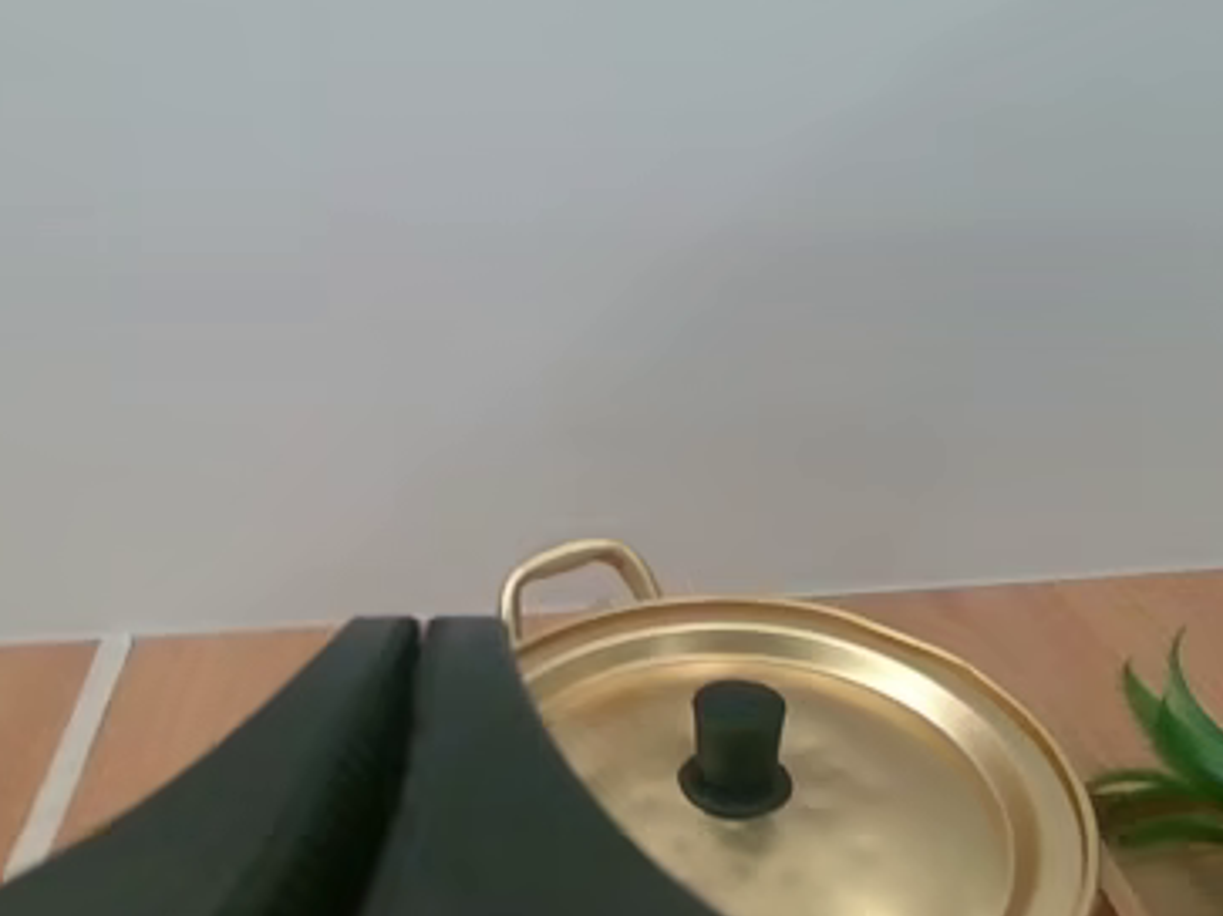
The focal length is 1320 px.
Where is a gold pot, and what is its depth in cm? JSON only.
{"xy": [914, 846], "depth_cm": 30.9}
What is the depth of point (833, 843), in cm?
30.8
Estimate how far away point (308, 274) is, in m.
0.48
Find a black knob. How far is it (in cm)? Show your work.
Position in the image: (732, 772)
Opposite edges: (736, 681), (736, 816)
Span in the image = 816 − 681 = 135 px
Real span ≈ 3.2 cm
Depth = focal length × real span ÷ span in the image = 1320 × 3.2 ÷ 135 = 31.3 cm
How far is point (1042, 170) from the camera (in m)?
0.48
